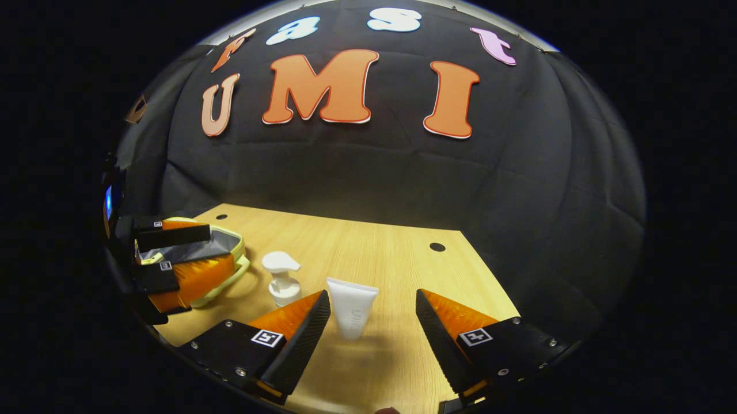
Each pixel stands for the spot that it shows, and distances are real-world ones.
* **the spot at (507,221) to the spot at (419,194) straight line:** 0.412 m
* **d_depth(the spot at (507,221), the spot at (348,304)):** 0.422 m
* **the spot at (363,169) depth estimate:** 0.555 m
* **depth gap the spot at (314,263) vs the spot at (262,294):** 0.129 m
